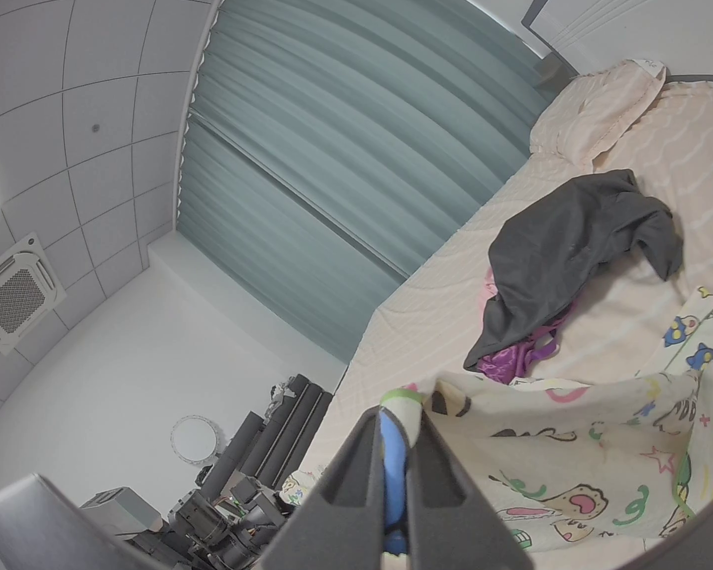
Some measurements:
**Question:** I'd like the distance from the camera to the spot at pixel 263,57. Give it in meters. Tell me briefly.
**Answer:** 1.42 m, roughly.

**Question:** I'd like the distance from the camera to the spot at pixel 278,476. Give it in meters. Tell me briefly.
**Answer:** 2.08 m, roughly.

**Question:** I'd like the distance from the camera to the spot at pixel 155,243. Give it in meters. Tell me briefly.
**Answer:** 2.79 m, roughly.

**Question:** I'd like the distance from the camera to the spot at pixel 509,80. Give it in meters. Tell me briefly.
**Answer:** 1.07 m, roughly.

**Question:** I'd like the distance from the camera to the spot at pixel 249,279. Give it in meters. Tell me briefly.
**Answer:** 2.90 m, roughly.

